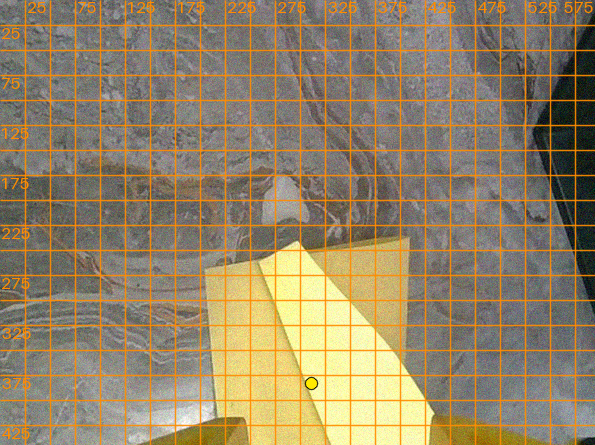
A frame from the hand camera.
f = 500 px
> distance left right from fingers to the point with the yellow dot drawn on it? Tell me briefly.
Best guess: 0.4 in left.
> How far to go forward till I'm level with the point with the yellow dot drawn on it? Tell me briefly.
About 3.2 in, forward only.
